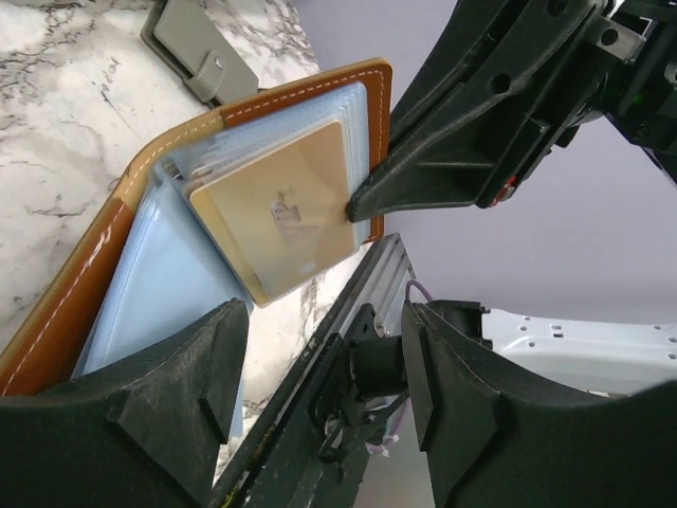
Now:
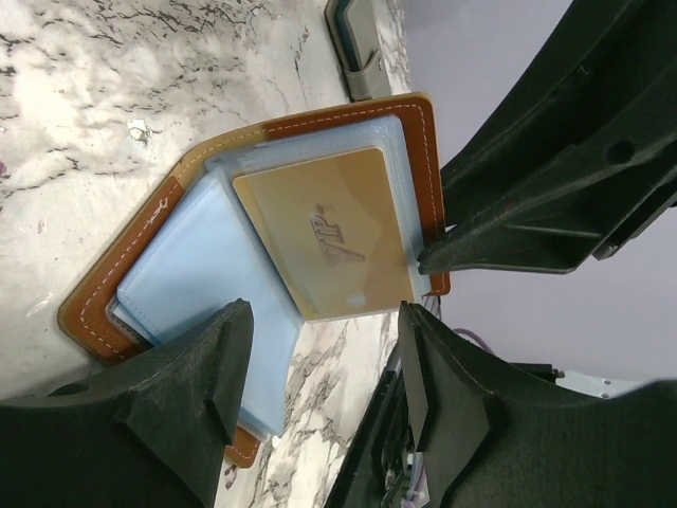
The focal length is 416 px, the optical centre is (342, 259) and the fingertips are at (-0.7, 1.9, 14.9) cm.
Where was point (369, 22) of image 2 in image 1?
[197, 27]
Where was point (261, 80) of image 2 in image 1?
[54, 125]
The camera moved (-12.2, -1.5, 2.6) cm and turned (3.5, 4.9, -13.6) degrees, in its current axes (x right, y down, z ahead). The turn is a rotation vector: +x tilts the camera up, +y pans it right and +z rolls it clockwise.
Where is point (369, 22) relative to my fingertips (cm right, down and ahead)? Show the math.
Match in image 1: (197, 27)
Lens distortion: small
Without the rotation = (197, 27) rotated by (-3.5, -4.9, 13.6) degrees = (218, 22)
Parallax in x = 218 - 369 = -151 px
Pixels from centre = 218 - 342 = -124 px
Depth = (focal length * move right - pixels from centre * move ahead) / parallax = (416 * (-12.2) - (-124) * 2.6) / (-151) = (-5075.2 - (-322.4)) / (-151) = -4752.8 / (-151) = 31.5 cm
Right of the camera ~ 2.1 cm
Down from the camera ~ -18.1 cm
Offset = (right, down, depth) - fingertips = (2.1, -18.1, 31.5) - (-0.7, 1.9, 14.9) = (2.8, -20.0, 16.6) cm
Between the fingers? no
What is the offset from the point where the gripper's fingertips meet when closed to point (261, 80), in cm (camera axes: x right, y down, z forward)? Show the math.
Match in image 1: (54, 125)
Lens distortion: small
Without the rotation = (54, 125) rotated by (-3.5, -4.9, 13.6) degrees = (45, 75)
Parallax in x = 45 - 261 = -216 px
Pixels from centre = 45 - 342 = -297 px
Depth = (focal length * move right - pixels from centre * move ahead) / parallax = (416 * (-12.2) - (-297) * 2.6) / (-216) = (-5075.2 - (-772.2)) / (-216) = -4303 / (-216) = 19.9 cm
Right of the camera = (x - centre x) * depth / focal length = (261 - 342) * 19.9 / 416 = -3.9 cm
Down from the camera = (y - centre y) * depth / focal length = (80 - 259) * 19.9 / 416 = -8.6 cm
Offset = (right, down, depth) - fingertips = (-3.9, -8.6, 19.9) - (-0.7, 1.9, 14.9) = (-3.2, -10.5, 5.0) cm
Between the fingers? no
